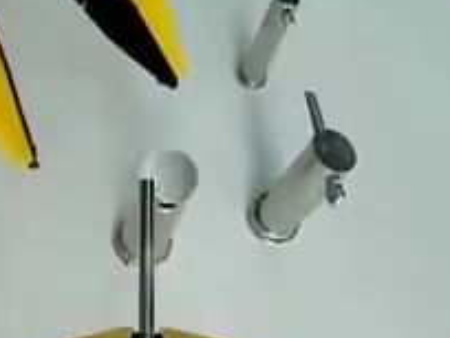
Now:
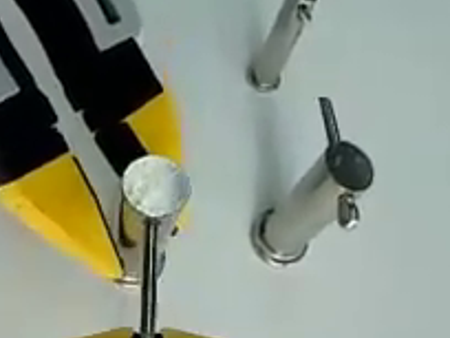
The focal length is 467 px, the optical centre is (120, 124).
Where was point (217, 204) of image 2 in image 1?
[215, 191]
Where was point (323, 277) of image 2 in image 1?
[315, 253]
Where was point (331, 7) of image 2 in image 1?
[311, 7]
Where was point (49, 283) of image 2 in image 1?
[69, 270]
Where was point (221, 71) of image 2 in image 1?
[213, 72]
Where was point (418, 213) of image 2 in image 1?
[399, 193]
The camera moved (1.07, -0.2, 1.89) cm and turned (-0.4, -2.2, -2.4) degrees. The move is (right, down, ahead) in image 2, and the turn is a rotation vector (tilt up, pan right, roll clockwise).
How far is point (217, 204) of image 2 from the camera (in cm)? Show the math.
In image 1: (215, 191)
Lens distortion: small
Without the rotation = (215, 191) rotated by (0.4, 2.2, 2.4) degrees = (231, 193)
Parallax in x = 231 - 217 = 14 px
Pixels from centre = 231 - 120 = 111 px
Depth = (focal length * move right - pixels from centre * move ahead) / parallax = (467 * 1.07 - 111 * 1.89) / 14 = (499.69 - 209.79) / 14 = 289.9 / 14 = 20.7 cm
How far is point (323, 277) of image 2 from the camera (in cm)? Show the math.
In image 1: (315, 253)
Lens distortion: too large to triangulate
Depth ≈ 18.2 cm
